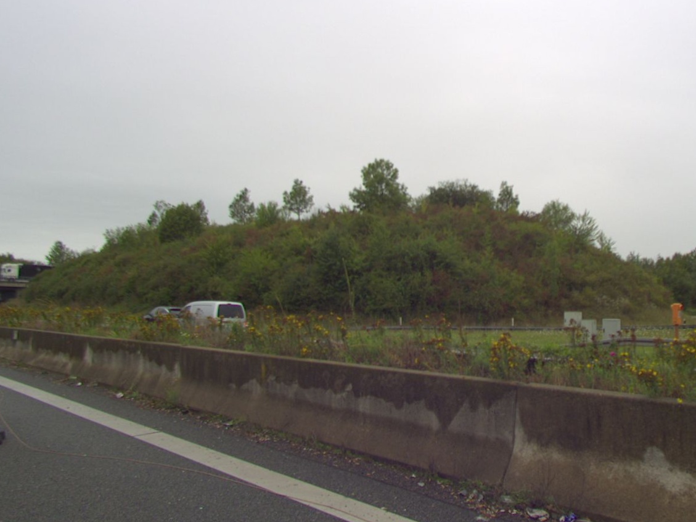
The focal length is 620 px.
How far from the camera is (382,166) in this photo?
3144 inches

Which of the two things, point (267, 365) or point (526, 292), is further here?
point (526, 292)

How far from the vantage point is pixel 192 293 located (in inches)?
2787

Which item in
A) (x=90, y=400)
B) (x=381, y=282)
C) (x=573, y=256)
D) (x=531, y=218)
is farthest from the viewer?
(x=531, y=218)

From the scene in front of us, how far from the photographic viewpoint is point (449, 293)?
5689 centimetres

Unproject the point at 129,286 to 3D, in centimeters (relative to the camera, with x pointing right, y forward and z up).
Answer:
(-2761, 8301, -329)

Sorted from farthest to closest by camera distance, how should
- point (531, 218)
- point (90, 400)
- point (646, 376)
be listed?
point (531, 218), point (90, 400), point (646, 376)

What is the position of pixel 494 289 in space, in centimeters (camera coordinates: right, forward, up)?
(1404, 5754, -267)

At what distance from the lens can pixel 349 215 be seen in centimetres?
7735

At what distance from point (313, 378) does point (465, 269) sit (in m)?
55.0

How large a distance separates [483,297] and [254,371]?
51285 millimetres

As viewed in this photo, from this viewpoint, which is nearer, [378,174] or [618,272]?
[618,272]

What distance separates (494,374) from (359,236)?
62.4 m

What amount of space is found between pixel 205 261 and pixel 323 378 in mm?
66350

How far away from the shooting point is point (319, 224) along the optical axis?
7632 cm

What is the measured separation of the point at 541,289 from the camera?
196 ft

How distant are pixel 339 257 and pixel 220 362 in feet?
168

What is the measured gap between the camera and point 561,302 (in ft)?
195

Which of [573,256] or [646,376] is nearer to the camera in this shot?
[646,376]

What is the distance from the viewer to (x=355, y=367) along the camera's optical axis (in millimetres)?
6035

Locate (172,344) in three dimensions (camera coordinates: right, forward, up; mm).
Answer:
(-2910, 10764, -1366)

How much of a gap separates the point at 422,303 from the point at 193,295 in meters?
27.1

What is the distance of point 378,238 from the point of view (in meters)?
61.1
